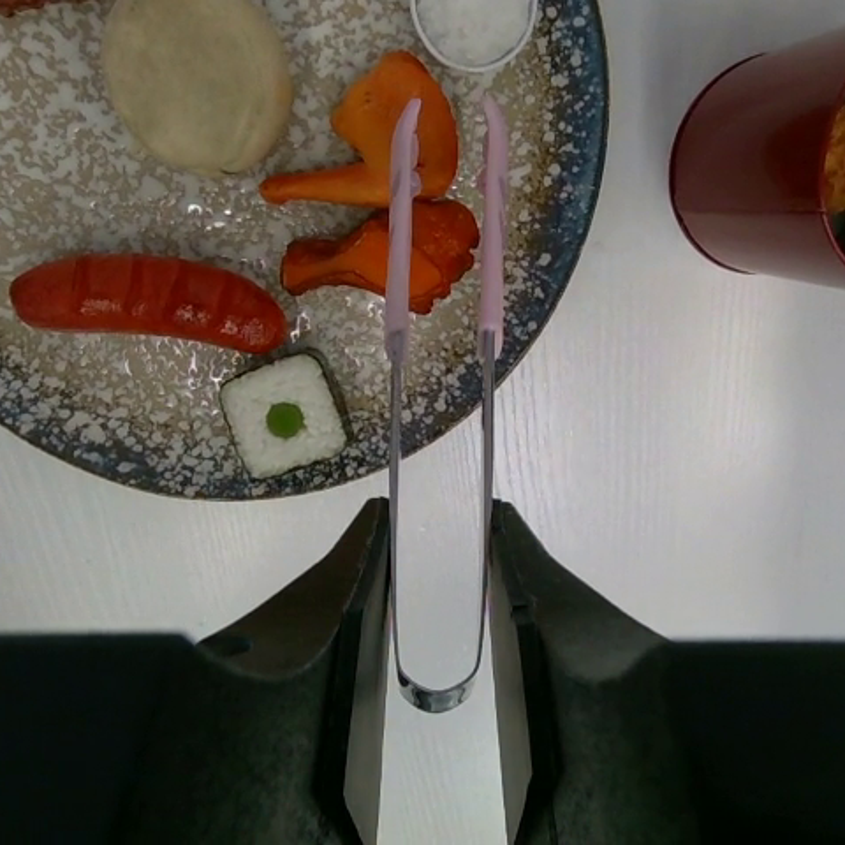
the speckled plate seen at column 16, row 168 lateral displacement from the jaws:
15 cm left
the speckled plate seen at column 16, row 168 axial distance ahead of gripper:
14 cm
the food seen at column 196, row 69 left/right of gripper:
left
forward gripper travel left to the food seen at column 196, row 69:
13 cm
